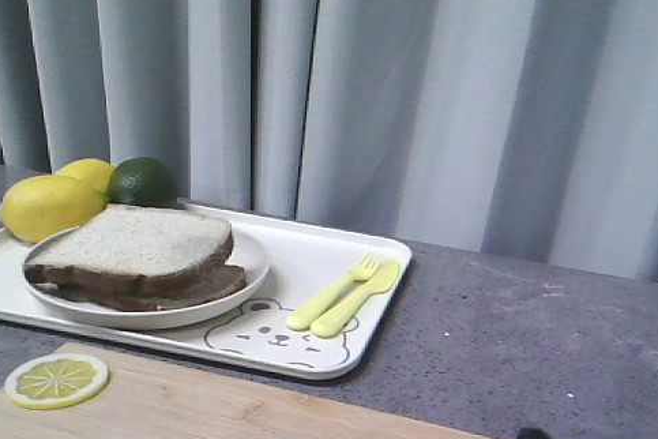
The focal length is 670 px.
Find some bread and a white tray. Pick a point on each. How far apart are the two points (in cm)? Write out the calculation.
Bread: pixel (131, 251), depth ~ 54.0 cm
White tray: pixel (249, 336), depth ~ 53.7 cm
Gap across the image ~ 11.7 cm
Depth gap = 54.0 - 53.7 = 0.3 cm
Total distance = sqrt(gap across the image**2 + depth gap**2) = sqrt(11.7**2 + 0.3**2) = 11.7 cm
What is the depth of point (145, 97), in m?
0.77
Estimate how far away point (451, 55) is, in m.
0.69
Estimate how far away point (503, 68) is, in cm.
66.4
